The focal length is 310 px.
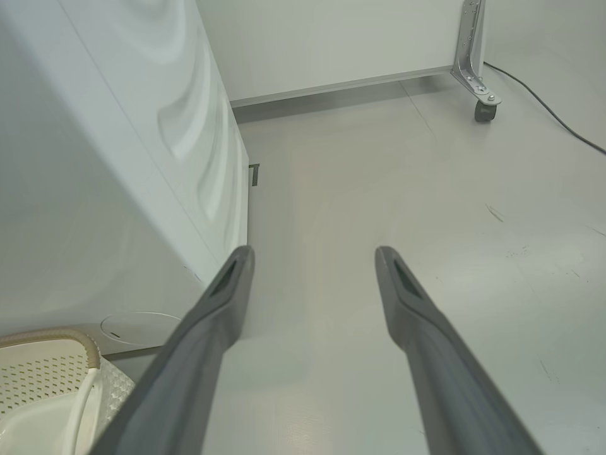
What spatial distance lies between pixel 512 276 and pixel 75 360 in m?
0.559

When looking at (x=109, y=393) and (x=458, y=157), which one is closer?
(x=109, y=393)

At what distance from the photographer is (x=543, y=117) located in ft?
2.161

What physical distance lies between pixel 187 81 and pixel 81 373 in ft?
1.201

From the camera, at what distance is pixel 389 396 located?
353mm

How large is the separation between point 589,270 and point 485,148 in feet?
0.965

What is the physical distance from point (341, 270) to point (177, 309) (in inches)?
9.45

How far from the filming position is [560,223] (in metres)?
0.475

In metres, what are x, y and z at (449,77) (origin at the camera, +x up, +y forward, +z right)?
(0.404, 0.828, 0.395)

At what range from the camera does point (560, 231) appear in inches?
18.33

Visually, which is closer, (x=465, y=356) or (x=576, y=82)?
(x=465, y=356)

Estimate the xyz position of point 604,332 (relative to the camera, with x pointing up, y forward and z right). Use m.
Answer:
(-0.128, 0.363, 0.366)

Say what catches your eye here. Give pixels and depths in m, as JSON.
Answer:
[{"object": "metal bracket", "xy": [470, 78], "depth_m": 0.697}]

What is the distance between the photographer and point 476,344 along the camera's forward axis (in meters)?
0.377

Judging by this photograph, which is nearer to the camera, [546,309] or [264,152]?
[546,309]

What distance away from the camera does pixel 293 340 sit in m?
0.412

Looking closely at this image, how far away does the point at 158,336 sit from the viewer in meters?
0.381

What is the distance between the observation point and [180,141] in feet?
0.998
